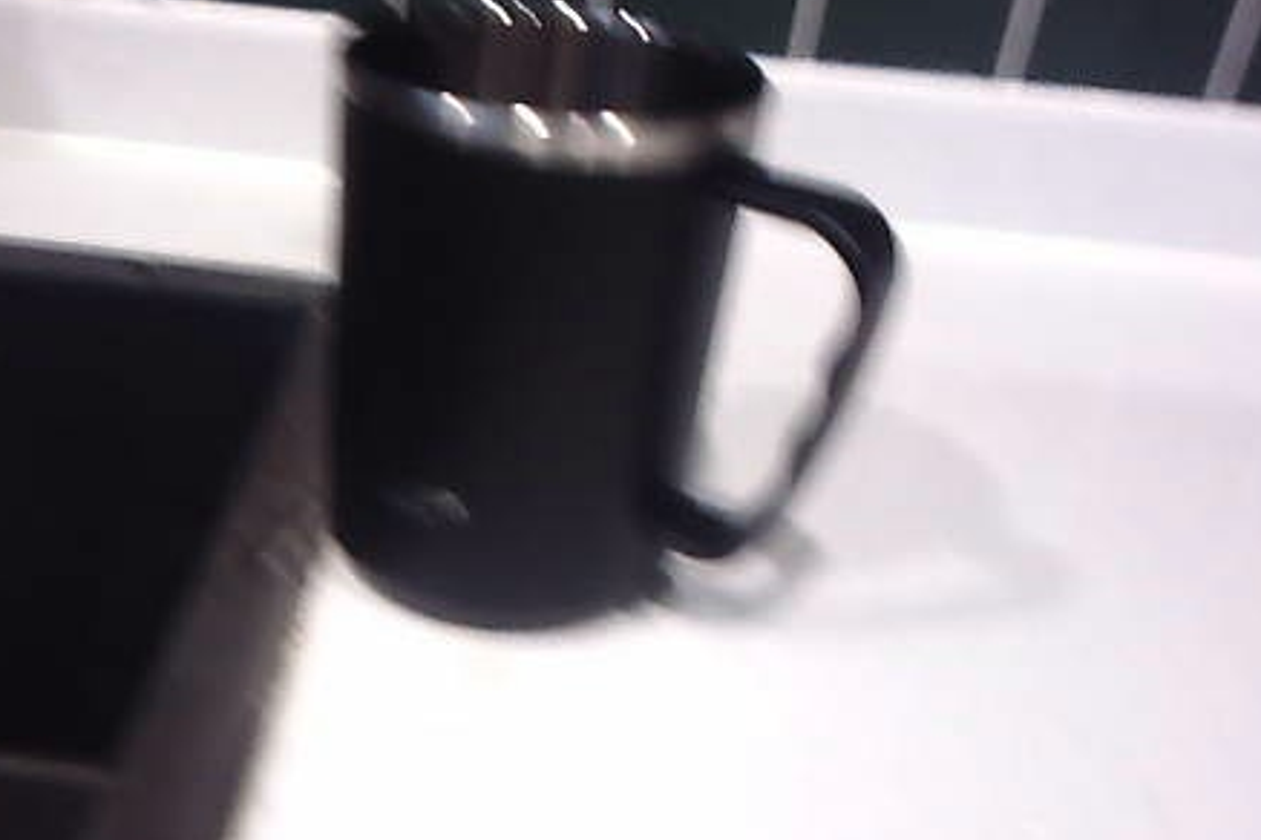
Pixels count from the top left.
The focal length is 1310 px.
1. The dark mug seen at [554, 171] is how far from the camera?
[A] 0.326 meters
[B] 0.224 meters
B
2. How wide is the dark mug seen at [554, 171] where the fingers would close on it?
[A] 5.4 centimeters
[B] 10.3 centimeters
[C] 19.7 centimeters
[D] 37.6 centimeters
B
